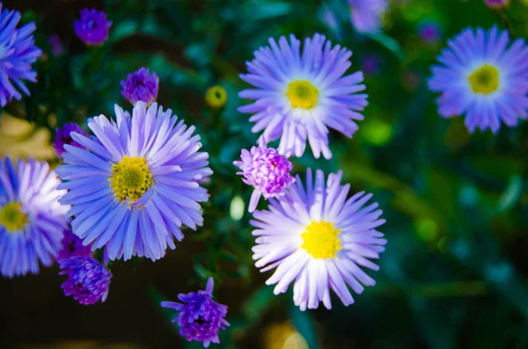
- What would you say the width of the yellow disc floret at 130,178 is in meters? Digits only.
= 0.009
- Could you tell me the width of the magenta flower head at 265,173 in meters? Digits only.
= 0.012
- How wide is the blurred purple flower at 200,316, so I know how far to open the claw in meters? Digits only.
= 0.013
